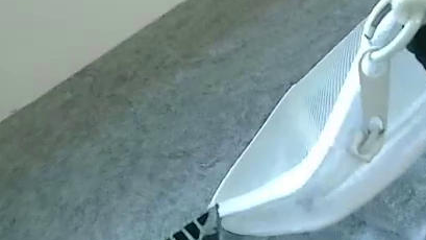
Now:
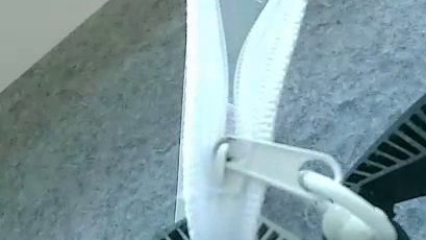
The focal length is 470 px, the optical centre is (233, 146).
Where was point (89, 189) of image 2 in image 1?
[130, 193]
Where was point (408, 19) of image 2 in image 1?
out of view
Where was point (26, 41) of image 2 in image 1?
[83, 43]
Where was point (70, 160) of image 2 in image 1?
[114, 162]
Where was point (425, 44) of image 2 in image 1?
out of view
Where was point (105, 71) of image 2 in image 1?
[156, 81]
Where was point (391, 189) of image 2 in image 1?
moved
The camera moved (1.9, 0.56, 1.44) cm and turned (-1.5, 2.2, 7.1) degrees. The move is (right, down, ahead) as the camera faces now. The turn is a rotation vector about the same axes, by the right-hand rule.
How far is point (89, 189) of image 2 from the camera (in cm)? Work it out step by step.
In image 1: (130, 193)
Lens distortion: small
With the camera's turn undone = (130, 193) rotated by (1.5, -2.2, -7.1) degrees = (117, 195)
Disparity in x = 117 − 89 = 28 px
Pixels from centre = 117 − 233 = -116 px
Depth = (focal length × move right − pixels from centre × move ahead) / disparity = (470 × 1.9 − (-116) × 1.44) / 28 = (893 − (-167.04)) / 28 = 1060.04 / 28 = 37.9 cm
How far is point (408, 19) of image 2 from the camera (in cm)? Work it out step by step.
In image 1: out of view, so can't triangulate
Depth by eye ≈ 32.2 cm
